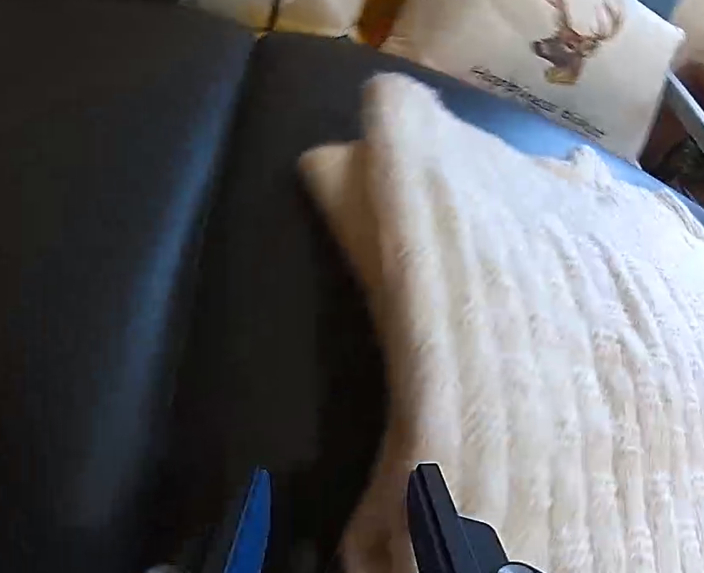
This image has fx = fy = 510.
Which of the two, the cream sweater located at (593, 360) or the spot at pixel (416, 515), is further from the camera?
[A] the spot at pixel (416, 515) [B] the cream sweater located at (593, 360)
[B] the cream sweater located at (593, 360)
Quick sanity check: the spot at pixel (140, 291) more than 0.4 m out from the camera?
[A] Yes [B] No
[B] No
So how far away from us is the spot at pixel (381, 392) in this picture?
[A] 0.30 m [B] 0.06 m [C] 0.17 m [D] 0.10 m
[C] 0.17 m
Can you tell how far the spot at pixel (352, 227) is from the camera?
[A] 0.13 m [B] 0.27 m [C] 0.38 m [D] 0.18 m
[D] 0.18 m
Compute the depth of the spot at pixel (163, 144) in camera coordinates.
[A] 0.13 m [B] 0.34 m [C] 0.56 m [D] 0.21 m
[D] 0.21 m
Not the pixel distance, the real one: how far is the cream sweater located at (593, 360) from the spot at pixel (140, 291)?
[A] 0.16 m [B] 0.24 m
[A] 0.16 m
